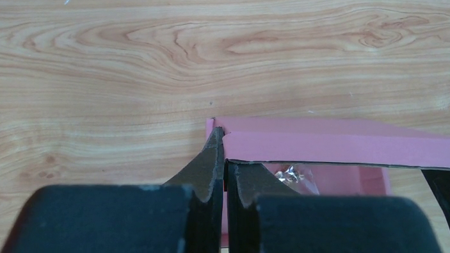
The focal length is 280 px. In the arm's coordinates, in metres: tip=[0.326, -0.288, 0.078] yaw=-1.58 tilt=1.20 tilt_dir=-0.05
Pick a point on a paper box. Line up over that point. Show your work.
Paper box: pixel (336, 143)
Going straight down, the gripper lands at: (214, 150)
Offset right in the picture ≈ 0.045 m
Offset up in the picture ≈ -0.010 m, after correcting for the viewing angle (in raw pixels, the point is above the landing spot)
Picture right, in the arm's axes = (cos(yaw), sin(yaw)) = (cos(-1.58), sin(-1.58)) = (-0.009, -1.000)
Picture up, in the arm's axes = (-sin(yaw), cos(yaw)) = (1.000, -0.009)
Move = offset right × picture right + offset up × picture up = 0.045 × (-0.009, -1.000) + (-0.010) × (1.000, -0.009) = (-0.010, -0.045) m
Target = tip + move = (0.326, -0.288) + (-0.010, -0.045) = (0.316, -0.333) m
Length of the move = √((-0.010)² + (-0.045)²) = 0.046 m
Lined up before the move (within 0.02 m)? 0.046 ≥ 0.02, so no
